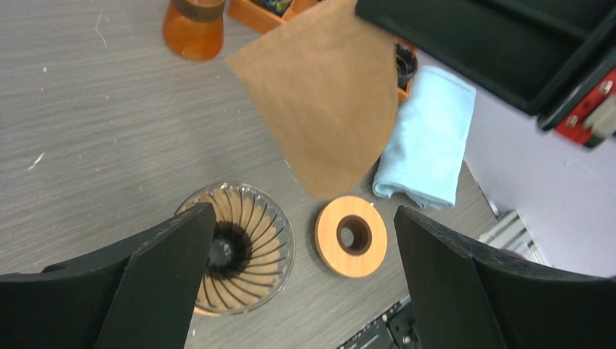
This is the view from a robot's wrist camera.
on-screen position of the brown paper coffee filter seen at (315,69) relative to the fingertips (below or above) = above
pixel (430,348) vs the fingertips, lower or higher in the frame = lower
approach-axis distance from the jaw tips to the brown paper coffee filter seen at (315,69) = 0.059 meters
